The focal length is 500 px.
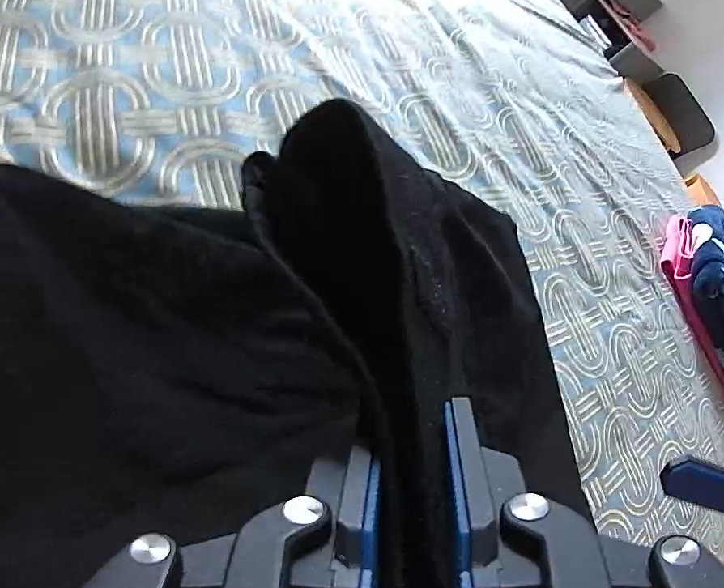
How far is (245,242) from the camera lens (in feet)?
0.70

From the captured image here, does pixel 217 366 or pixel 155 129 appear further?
pixel 155 129

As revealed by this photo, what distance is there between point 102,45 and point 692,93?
91.04 inches

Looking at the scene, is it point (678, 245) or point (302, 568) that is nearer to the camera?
point (302, 568)

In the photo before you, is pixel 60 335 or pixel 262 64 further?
pixel 262 64

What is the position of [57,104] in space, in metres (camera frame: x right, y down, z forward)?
(-0.171, -0.103, 0.225)

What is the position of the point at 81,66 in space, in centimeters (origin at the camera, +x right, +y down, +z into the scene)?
(-17.2, -13.4, 24.3)

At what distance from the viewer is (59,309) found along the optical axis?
0.522 ft

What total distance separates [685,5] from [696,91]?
1.473 feet

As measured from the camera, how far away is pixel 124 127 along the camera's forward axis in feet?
0.80

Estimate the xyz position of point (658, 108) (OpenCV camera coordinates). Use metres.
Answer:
(1.308, -0.843, 1.835)

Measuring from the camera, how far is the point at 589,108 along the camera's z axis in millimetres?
651

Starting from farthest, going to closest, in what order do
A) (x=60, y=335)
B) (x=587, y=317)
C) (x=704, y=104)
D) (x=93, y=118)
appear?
(x=704, y=104) → (x=587, y=317) → (x=93, y=118) → (x=60, y=335)

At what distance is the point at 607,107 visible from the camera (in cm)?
71.6

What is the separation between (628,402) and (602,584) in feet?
1.14

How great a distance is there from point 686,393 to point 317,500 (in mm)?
477

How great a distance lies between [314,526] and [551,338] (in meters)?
0.29

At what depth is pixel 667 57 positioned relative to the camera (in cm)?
178.9

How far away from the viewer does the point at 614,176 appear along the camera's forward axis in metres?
0.56

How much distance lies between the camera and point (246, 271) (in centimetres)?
20.5

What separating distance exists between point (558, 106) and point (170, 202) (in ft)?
1.70

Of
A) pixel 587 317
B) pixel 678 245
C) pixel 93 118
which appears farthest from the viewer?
pixel 678 245

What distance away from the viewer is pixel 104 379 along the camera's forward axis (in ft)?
0.53
